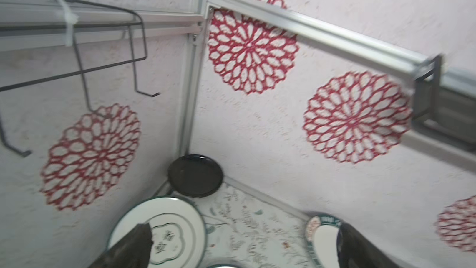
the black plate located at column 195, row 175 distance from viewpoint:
53 cm
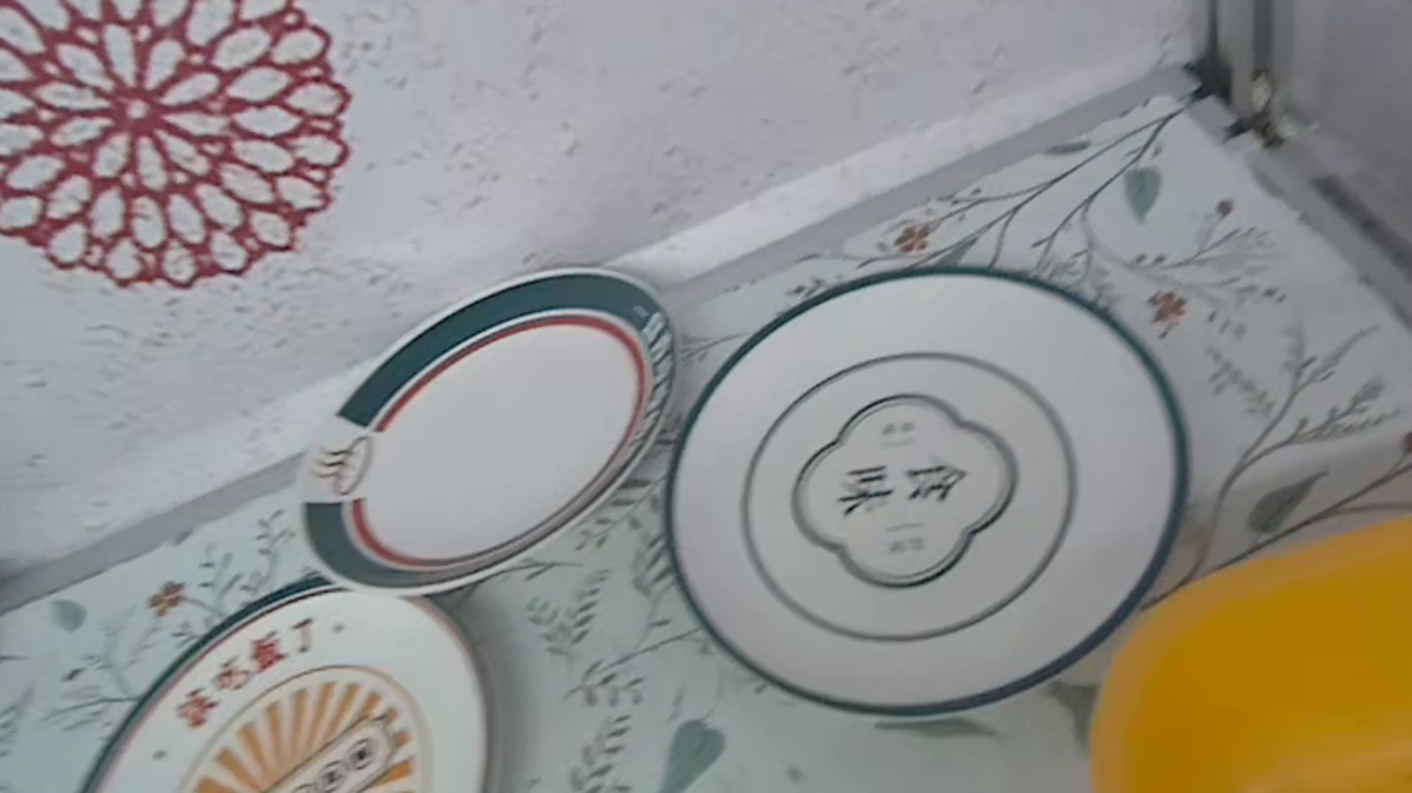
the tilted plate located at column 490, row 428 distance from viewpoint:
50 cm
